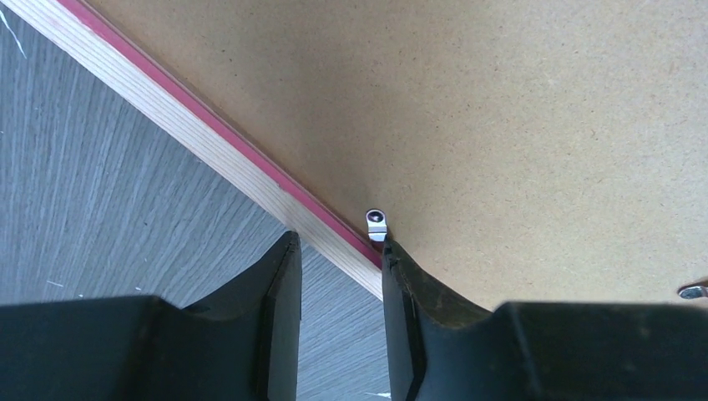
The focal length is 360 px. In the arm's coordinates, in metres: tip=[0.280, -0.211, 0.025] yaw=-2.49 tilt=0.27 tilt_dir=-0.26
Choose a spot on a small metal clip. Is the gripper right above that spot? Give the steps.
Small metal clip: at (376, 224)
Spot straight below the gripper: (346, 245)
Gap right in the image ≈ 0.012 m
Gap up in the image ≈ 0.009 m
Image right, in the arm's axes = (cos(yaw), sin(yaw)) = (cos(-2.49), sin(-2.49)) = (-0.795, -0.606)
Image up, in the arm's axes = (-sin(yaw), cos(yaw)) = (0.606, -0.795)
Move = gap right × image right + gap up × image up = 0.012 × (-0.795, -0.606) + 0.009 × (0.606, -0.795) = (-0.004, -0.014) m
New position = tip + move = (0.280, -0.211) + (-0.004, -0.014) = (0.276, -0.225) m
Distance to move = √((-0.004)² + (-0.014)²) = 0.015 m
Lined up (within 0.02 m)? 0.015 < 0.02, so yes
